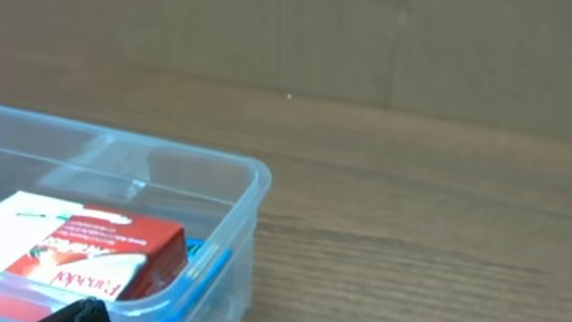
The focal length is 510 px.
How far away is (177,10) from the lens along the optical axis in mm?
671

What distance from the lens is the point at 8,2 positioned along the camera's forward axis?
763mm

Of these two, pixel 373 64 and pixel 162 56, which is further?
pixel 162 56

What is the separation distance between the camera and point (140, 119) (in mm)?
590

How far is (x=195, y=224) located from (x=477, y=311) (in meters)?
0.203

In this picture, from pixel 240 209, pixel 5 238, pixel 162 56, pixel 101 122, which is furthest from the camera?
pixel 162 56

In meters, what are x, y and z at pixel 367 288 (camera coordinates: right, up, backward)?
(0.059, -0.091, -0.359)

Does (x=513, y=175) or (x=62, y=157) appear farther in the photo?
(x=513, y=175)

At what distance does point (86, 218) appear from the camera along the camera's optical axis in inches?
12.43

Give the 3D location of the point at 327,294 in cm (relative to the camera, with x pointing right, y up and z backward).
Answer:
(3.0, -9.3, -35.4)

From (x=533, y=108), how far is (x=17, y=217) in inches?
20.49

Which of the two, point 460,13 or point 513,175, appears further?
point 460,13

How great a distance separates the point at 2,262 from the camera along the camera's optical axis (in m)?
0.318

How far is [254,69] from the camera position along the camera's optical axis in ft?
2.201

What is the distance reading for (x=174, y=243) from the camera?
12.04 inches

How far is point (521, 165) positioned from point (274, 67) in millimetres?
328

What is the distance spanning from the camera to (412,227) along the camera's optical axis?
0.419 meters

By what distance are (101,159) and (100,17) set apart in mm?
430

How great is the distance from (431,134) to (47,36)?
57.0 cm

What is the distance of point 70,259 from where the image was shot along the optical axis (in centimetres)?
28.3

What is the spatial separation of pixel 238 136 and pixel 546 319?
35.2 cm

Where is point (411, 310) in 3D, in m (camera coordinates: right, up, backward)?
(0.086, -0.102, -0.340)

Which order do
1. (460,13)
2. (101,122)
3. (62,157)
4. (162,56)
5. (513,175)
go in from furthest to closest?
(162,56)
(101,122)
(460,13)
(513,175)
(62,157)
